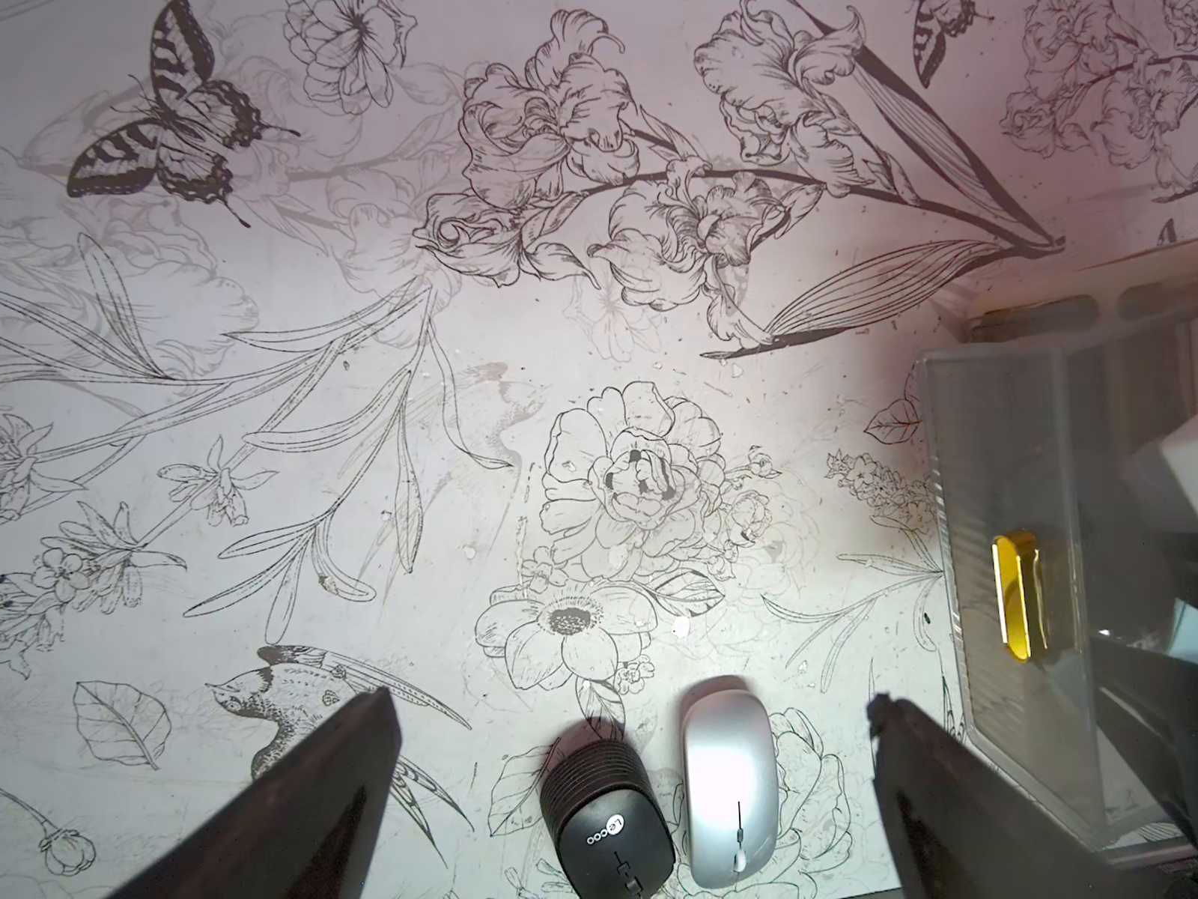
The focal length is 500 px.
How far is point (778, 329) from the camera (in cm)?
29.8
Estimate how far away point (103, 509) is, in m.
0.223
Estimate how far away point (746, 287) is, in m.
0.291
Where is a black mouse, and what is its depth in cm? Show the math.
Pixel: (596, 797)
Endpoints: (554, 846), (658, 805)
Span in pixels = sqrt((658 - 554)^2 + (846 - 805)^2) = 112 px
Real span ≈ 5.6 cm
Depth = focal length * real span / span in pixels = 500 * 5.6 / 112 = 25.0 cm
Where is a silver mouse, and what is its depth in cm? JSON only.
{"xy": [731, 769], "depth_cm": 28.5}
